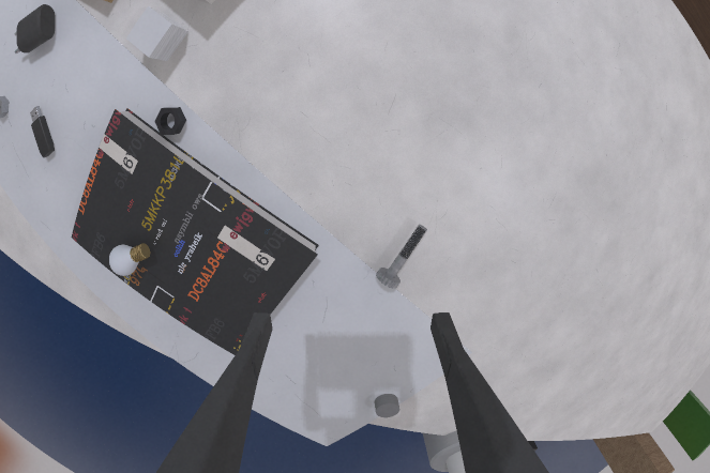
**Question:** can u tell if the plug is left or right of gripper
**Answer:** Left.

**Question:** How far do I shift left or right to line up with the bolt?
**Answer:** Right by 0.041m.

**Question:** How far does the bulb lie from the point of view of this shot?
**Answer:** 0.203m.

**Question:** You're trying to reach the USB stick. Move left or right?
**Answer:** Left.

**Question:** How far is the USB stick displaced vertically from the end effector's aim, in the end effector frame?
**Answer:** Up by 0.085m.

